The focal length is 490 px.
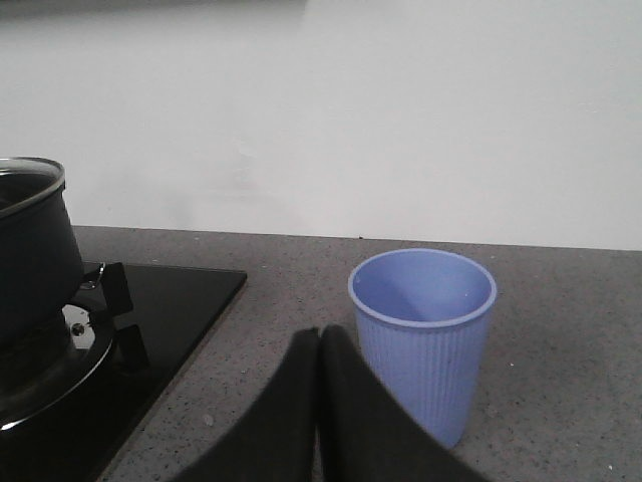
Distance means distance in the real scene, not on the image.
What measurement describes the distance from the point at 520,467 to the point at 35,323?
12.95 inches

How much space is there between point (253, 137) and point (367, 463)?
1.713 ft

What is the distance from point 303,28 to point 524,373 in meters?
0.379

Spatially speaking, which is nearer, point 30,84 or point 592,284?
point 592,284

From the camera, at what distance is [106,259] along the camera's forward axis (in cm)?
57.5

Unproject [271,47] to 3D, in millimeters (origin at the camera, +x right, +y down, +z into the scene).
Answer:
(-56, -191, 517)

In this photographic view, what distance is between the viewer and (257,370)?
0.385 m

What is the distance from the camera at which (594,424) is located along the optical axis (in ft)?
1.028

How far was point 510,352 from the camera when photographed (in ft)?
1.245

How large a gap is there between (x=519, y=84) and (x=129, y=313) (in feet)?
1.396

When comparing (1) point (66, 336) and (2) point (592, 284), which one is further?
(2) point (592, 284)

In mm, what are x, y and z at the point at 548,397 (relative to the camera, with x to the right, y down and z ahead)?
(152, 113, 336)

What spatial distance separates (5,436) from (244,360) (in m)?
0.166

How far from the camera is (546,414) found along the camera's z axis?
12.72 inches

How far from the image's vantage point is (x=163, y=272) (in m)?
0.521

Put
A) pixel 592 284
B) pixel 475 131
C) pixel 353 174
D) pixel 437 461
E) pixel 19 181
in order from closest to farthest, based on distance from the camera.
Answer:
pixel 437 461 < pixel 19 181 < pixel 592 284 < pixel 475 131 < pixel 353 174

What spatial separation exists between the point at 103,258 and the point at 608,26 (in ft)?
1.865

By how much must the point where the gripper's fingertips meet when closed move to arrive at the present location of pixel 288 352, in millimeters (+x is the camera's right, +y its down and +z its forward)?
(-8, -7, -18)

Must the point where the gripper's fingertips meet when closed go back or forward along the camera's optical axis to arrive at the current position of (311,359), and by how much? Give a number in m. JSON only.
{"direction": "back", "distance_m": 0.022}

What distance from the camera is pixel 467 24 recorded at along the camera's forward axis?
46.2 cm

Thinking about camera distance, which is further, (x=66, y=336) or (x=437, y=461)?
(x=66, y=336)

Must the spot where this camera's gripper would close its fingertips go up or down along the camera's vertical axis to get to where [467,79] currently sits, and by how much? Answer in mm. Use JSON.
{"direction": "up", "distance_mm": 179}

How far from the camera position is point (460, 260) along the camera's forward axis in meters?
0.300

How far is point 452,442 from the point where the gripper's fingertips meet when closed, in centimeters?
22.1

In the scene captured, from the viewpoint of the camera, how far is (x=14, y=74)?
60.2 centimetres

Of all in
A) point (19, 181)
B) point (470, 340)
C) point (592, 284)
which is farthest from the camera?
point (592, 284)

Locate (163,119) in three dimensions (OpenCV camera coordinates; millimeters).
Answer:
(-189, -129, 578)
